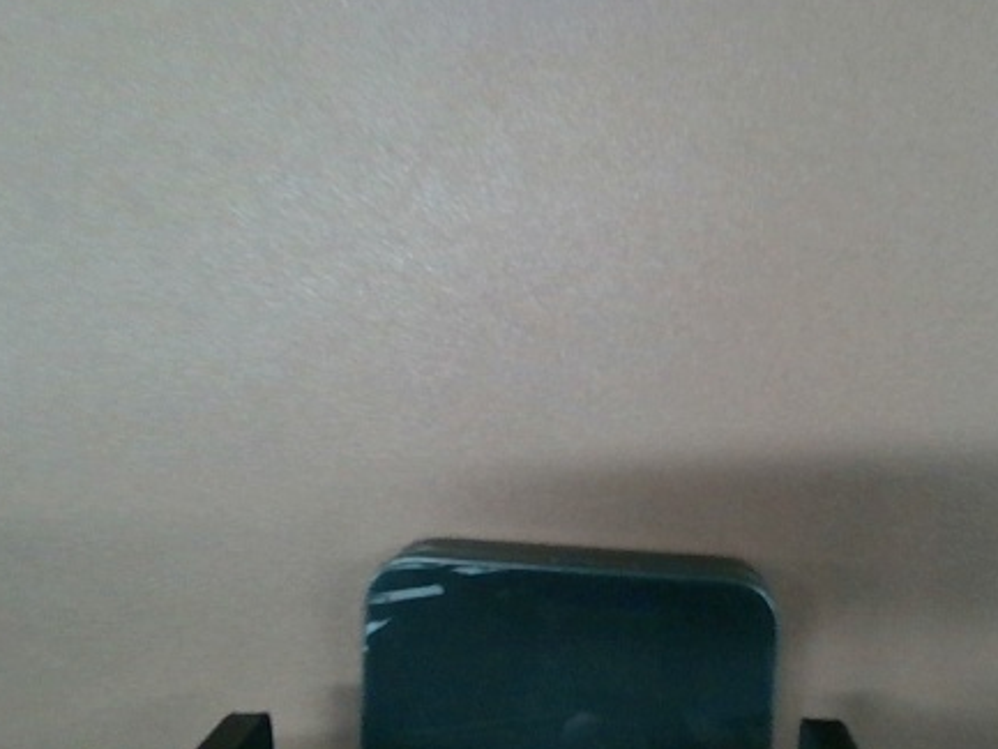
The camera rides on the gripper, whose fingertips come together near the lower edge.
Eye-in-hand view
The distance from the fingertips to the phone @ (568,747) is 0.8 cm.
